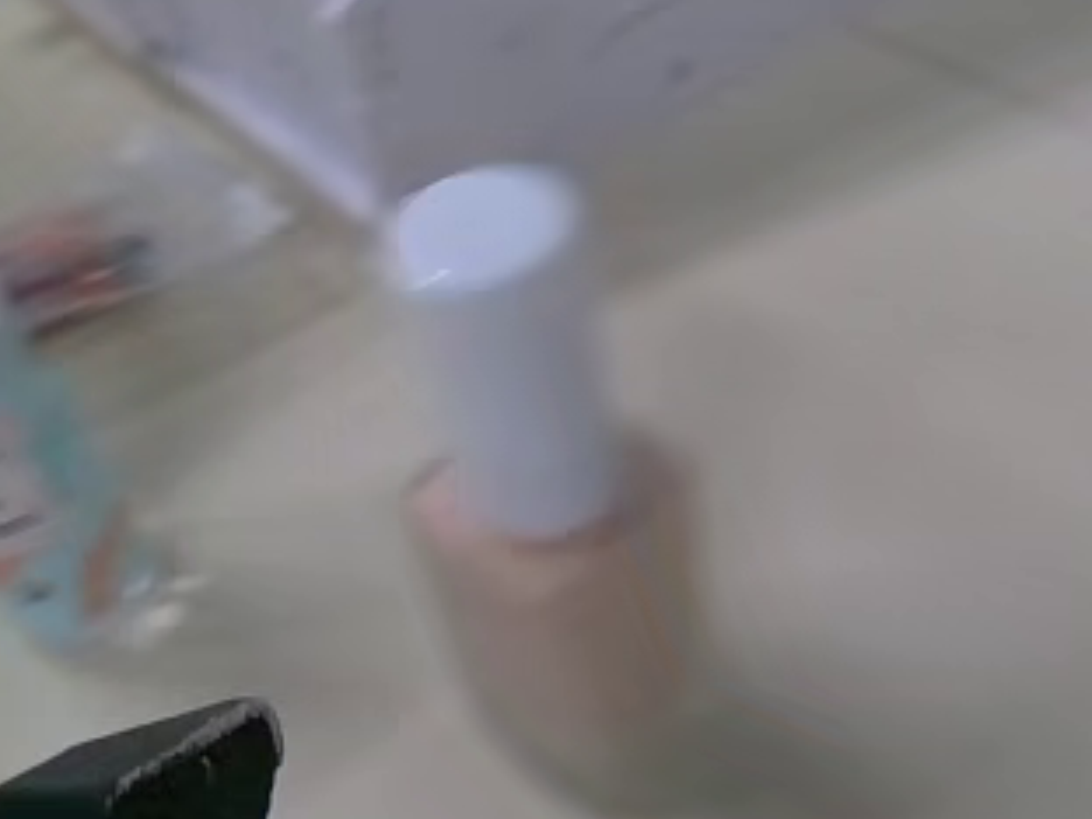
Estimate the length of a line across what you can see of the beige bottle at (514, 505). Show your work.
True span ≈ 3.6 cm
Endpoints: (414, 540), (662, 454)
Apparent span = √((662 - 414)² + (540 - 454)²) = 262 px
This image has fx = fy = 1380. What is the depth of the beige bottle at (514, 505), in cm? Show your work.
Distance from the camera = focal length × true span / apparent span = 1380 × 3.6 / 262 = 19.0 cm
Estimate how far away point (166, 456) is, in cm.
29.2
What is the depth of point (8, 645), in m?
0.27
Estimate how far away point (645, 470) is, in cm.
18.7
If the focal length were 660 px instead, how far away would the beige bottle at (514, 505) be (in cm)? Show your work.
Distance from the camera = focal length × true span / apparent span = 660 × 3.6 / 262 = 9.1 cm
